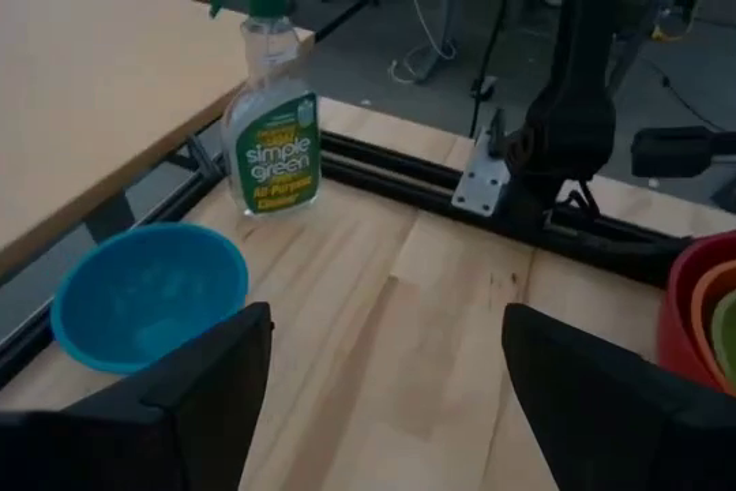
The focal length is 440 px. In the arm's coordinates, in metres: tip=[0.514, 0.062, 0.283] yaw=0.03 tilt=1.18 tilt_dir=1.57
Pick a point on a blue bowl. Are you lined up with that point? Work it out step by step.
Blue bowl: pixel (151, 295)
Spot straight below the gripper: below the image
Gap right in the image ≈ -0.192 m
Gap up in the image ≈ 0.212 m
Image right, in the arm's axes = (cos(yaw), sin(yaw)) = (cos(0.03), sin(0.03)) = (1.000, 0.030)
Image up, in the arm's axes = (-sin(yaw), cos(yaw)) = (-0.030, 1.000)
Move = gap right * image right + gap up * image up = -0.192 * (1.000, 0.030) + 0.212 * (-0.030, 1.000) = (-0.198, 0.206) m
Target = tip + move = (0.514, 0.062) + (-0.198, 0.206) = (0.316, 0.268) m
Length of the move = sqrt((-0.198)^2 + 0.206^2) = 0.286 m
Lined up (within 0.02 m)? 0.286 >= 0.02, so no
